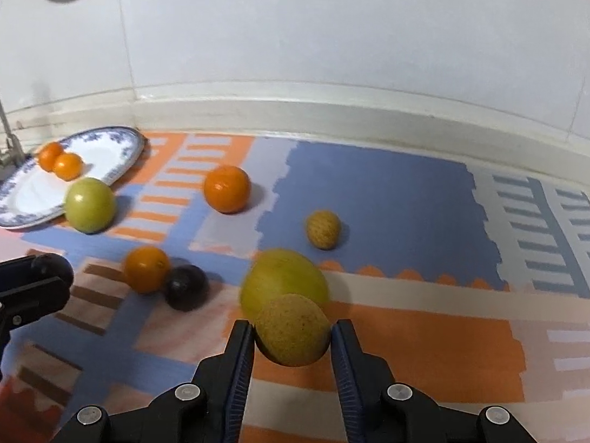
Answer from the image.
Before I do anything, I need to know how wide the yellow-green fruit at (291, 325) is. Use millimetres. 25
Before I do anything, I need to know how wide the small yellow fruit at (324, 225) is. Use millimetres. 24
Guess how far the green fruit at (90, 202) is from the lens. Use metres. 0.238
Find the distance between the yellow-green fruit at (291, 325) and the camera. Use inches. 4.2
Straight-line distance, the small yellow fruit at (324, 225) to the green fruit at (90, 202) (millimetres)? 190
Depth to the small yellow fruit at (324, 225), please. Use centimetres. 22.8
